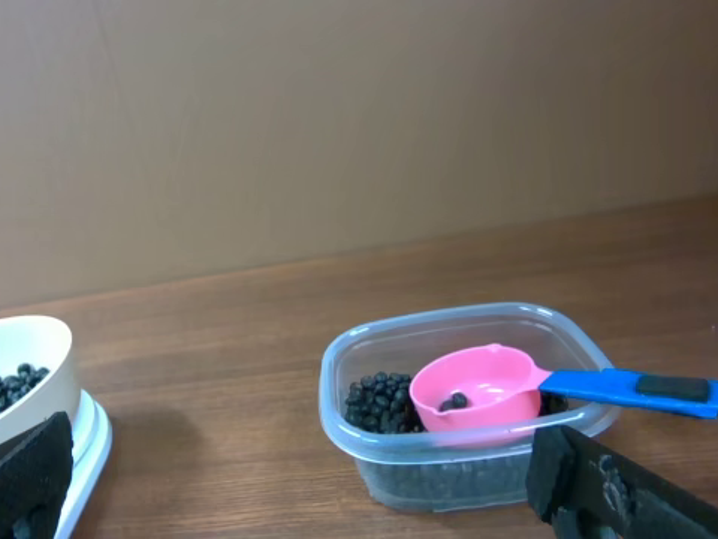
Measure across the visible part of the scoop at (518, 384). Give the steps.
Actual size ≈ 14.1 cm
Opposite edges: (410, 390), (689, 377)
Size in the image = √((689 - 410)² + (390 - 377)²) = 279 px
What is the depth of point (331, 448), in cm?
33.9
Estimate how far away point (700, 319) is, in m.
0.389
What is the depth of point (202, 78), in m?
0.546
